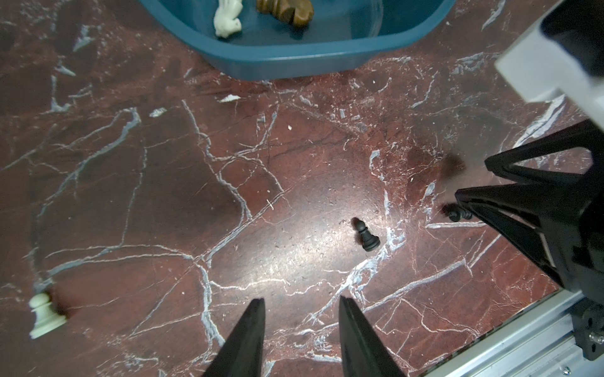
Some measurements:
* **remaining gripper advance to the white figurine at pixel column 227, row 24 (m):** 0.11
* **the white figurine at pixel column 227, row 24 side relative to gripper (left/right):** left
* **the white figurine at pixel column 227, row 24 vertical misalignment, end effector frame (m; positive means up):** 0.11
